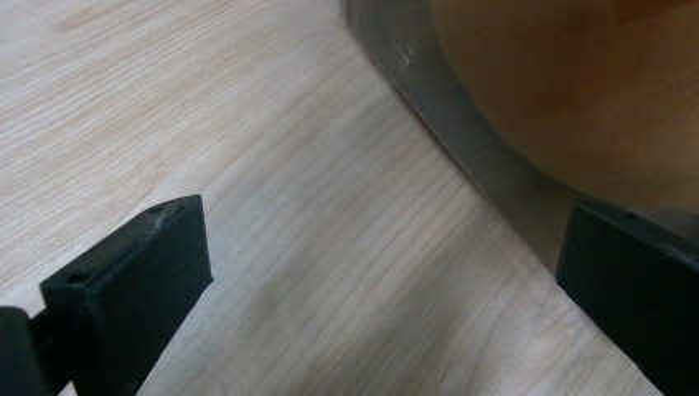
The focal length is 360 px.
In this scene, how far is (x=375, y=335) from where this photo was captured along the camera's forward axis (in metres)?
0.120

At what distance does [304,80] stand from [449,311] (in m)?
0.111

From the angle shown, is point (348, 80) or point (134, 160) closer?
point (134, 160)

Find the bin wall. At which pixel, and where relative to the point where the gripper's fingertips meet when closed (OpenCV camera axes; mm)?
[470,141], offset (39, -30, 30)

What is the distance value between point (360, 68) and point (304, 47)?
1.09 inches

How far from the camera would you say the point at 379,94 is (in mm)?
156

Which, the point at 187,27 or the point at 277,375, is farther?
the point at 187,27

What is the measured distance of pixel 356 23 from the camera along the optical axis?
17.0 cm

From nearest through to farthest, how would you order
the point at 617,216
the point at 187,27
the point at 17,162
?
1. the point at 617,216
2. the point at 17,162
3. the point at 187,27

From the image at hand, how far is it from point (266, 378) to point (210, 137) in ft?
0.301

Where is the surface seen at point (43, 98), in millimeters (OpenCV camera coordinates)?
(-125, -41, 145)

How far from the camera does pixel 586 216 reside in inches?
3.15

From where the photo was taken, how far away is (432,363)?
118mm

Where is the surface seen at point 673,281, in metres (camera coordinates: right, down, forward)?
(0.057, 0.015, 0.063)

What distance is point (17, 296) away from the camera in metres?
0.117

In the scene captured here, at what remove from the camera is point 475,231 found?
13.6cm

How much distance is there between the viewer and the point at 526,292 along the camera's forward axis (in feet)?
0.421

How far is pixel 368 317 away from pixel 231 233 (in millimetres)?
57
